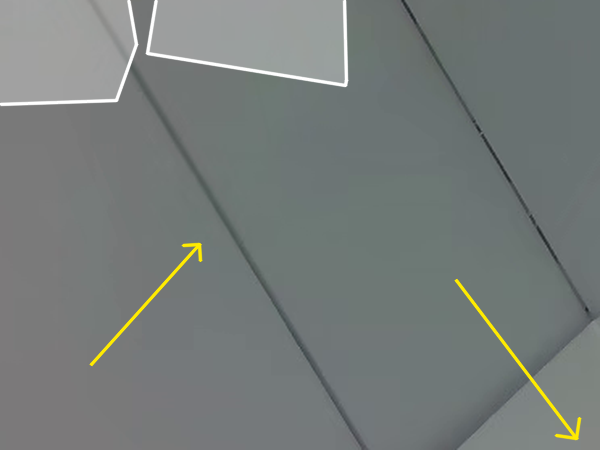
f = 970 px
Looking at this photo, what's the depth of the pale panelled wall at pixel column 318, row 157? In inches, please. Approximately 43.1 inches
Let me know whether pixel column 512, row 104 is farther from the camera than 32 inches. Yes
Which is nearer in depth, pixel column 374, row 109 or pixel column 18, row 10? Pixel column 18, row 10
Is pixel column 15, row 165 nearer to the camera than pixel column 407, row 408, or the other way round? Pixel column 15, row 165
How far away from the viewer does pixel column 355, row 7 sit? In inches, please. Approximately 46.2 inches
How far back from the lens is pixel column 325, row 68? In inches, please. Approximately 44.5 inches
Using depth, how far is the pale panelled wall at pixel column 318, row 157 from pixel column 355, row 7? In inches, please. Approximately 8.2 inches
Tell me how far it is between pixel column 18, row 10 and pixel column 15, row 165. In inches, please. Approximately 6.2 inches
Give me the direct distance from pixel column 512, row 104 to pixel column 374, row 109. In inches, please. Approximately 6.8 inches
